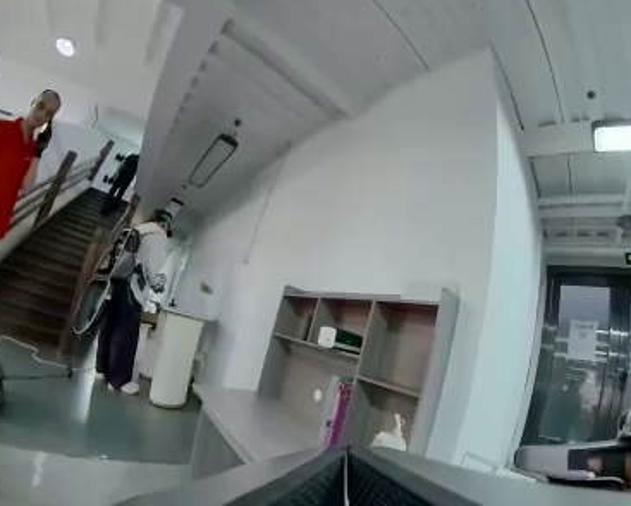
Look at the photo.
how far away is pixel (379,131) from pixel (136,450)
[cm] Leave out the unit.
225.4
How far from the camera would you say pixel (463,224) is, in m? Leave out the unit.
0.884
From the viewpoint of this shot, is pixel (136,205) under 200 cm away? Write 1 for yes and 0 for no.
0
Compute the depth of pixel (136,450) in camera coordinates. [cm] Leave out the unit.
93.4
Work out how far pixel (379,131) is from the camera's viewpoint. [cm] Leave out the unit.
161.6
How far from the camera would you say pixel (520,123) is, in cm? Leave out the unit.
158.3
